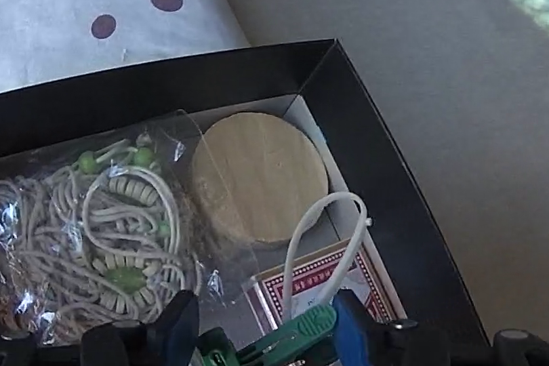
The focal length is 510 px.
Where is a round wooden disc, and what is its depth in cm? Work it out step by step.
Location: (261, 186)
Opposite edges: (202, 134), (300, 219)
Apparent size = √((300 − 202)² + (219 − 134)²) = 130 px
Real size ≈ 6.0 cm
Distance = focal length × real size ÷ apparent size = 510 × 6.0 ÷ 130 = 23.5 cm
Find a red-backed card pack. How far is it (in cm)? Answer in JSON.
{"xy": [376, 287], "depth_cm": 23.0}
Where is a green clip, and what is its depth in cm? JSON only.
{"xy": [261, 362], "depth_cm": 14.0}
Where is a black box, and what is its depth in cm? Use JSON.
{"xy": [376, 125], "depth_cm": 21.4}
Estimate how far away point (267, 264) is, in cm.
22.2
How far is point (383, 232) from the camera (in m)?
0.226
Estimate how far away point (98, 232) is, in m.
0.192
